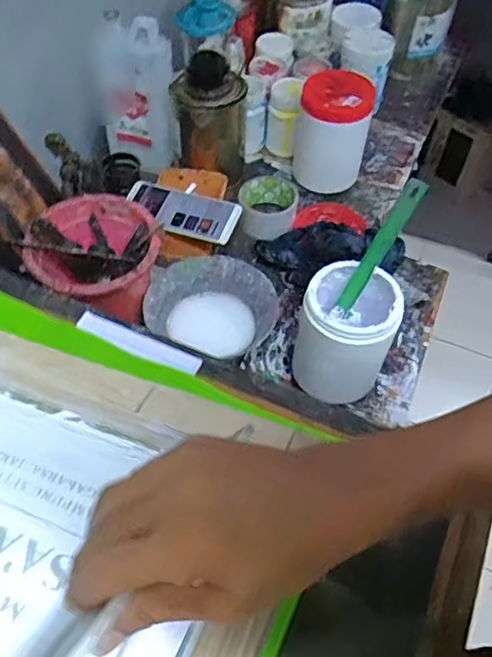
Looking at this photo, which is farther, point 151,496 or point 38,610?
point 38,610

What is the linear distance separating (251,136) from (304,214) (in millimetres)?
191

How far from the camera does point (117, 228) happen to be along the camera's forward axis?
730mm

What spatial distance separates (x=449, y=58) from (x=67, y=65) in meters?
0.674

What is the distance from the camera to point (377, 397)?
2.298ft

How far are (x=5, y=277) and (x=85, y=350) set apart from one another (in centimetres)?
11.8

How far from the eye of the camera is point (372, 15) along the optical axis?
1042mm

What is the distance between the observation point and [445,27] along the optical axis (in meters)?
1.029

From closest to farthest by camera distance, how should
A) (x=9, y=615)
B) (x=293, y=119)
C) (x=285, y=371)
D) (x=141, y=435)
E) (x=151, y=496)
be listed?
(x=151, y=496) < (x=9, y=615) < (x=141, y=435) < (x=285, y=371) < (x=293, y=119)

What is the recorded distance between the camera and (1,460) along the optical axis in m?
0.428

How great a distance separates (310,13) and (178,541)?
0.962m

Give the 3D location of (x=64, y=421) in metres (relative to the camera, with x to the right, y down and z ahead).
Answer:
(-0.142, 0.073, 0.445)

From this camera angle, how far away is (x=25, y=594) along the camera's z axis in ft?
1.192

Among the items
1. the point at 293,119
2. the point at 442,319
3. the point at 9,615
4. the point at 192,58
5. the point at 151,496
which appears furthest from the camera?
the point at 442,319

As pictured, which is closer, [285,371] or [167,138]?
[285,371]

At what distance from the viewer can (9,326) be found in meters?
0.559

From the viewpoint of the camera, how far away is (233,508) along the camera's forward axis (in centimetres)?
24.5

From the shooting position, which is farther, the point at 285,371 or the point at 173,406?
the point at 285,371

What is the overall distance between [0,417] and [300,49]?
2.605ft

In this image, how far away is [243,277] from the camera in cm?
74.5

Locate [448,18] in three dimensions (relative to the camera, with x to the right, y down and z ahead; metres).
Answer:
(0.331, -0.508, 1.032)

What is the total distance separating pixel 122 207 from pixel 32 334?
223 mm

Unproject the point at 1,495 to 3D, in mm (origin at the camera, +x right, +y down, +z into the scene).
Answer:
(-177, 121, 408)
